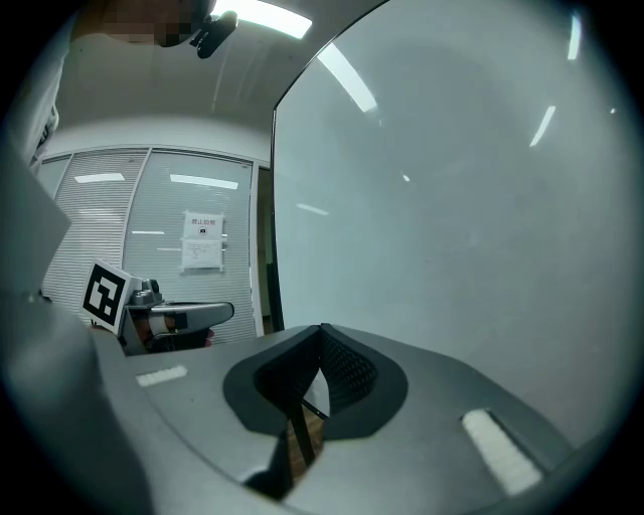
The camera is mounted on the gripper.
Operator: The point at column 305, row 184 is less than 100 mm from camera, true? Reply YES or NO.
Robot: NO
Operator: Say which is more distant from the camera: the point at column 329, row 319 or the point at column 381, row 265. Tell me briefly.
Robot: the point at column 329, row 319
Operator: What is the true 3D distance from the point at column 323, row 275 to the point at column 308, row 314, in mm? Tell me briefly.
Robot: Somewhere around 78 mm.
Operator: Tell me how far into the scene the point at column 323, row 275 sits, measured from the camera. Report lengths in mm. Tell me briefly.
Robot: Close to 217 mm.
Operator: From where this photo was taken, how far away is the point at column 462, row 212, in mm? Answer in a sentence.
Robot: The camera is 95 mm from the point at column 462, row 212.
Operator: Who's farther from the camera here, the point at column 308, row 314 or the point at column 443, row 255? Answer in a sentence.
Robot: The point at column 308, row 314 is farther.
